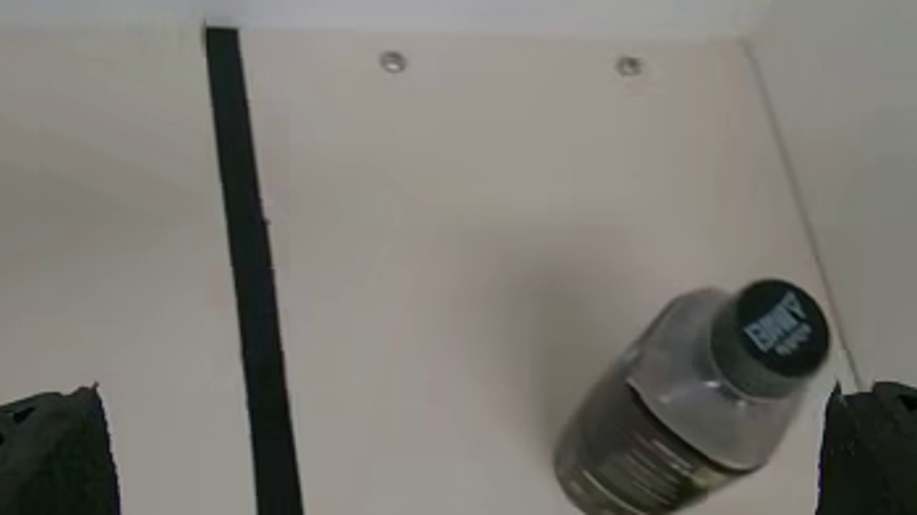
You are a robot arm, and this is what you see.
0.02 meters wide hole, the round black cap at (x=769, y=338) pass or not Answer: No.
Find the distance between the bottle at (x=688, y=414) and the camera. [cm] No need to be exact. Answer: 38 centimeters.
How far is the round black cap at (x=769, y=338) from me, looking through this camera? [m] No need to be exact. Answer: 0.35 meters.
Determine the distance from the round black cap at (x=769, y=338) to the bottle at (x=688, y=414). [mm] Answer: 45 millimeters.
